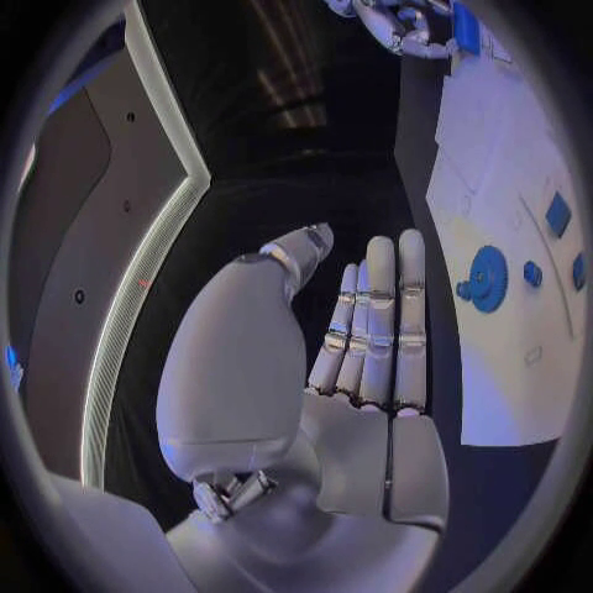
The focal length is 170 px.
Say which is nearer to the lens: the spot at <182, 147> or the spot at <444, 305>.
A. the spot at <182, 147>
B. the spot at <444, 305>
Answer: B
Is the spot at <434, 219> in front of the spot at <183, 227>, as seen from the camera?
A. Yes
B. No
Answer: A
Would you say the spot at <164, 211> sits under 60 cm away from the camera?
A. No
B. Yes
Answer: A
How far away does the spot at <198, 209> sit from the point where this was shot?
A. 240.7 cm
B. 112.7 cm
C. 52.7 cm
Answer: B
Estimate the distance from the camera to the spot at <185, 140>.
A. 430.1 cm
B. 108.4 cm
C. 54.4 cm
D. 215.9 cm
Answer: B
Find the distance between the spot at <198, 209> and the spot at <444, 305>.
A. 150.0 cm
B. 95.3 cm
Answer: A
